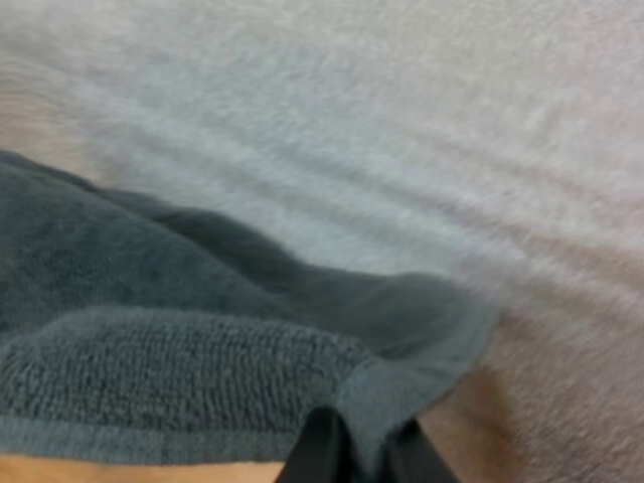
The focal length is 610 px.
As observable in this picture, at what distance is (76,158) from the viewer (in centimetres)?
45.4

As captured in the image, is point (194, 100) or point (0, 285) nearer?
point (0, 285)

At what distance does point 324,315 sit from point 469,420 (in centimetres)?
11.3

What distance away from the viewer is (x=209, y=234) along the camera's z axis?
0.425 m

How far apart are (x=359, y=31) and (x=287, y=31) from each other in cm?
5.2

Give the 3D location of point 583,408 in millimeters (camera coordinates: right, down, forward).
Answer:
(154, 96, 376)

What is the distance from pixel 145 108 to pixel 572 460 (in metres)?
0.371

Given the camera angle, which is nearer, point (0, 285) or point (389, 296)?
point (0, 285)

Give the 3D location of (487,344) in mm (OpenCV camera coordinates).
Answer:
(99, 59, 385)

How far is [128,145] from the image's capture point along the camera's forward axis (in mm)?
448

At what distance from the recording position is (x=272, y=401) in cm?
12.6

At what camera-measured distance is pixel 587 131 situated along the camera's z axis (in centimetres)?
39.0

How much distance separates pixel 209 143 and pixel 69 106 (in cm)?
11.5

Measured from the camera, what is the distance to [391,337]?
35.7 cm

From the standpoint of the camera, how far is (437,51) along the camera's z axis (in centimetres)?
41.3

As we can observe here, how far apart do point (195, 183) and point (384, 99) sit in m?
0.145

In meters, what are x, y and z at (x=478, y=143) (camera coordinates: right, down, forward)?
(0.097, -0.070, 0.402)

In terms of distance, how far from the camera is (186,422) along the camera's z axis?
0.429 feet

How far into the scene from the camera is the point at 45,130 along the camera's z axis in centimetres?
46.1

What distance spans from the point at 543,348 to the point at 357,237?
136 millimetres

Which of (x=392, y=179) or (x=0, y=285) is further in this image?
(x=392, y=179)
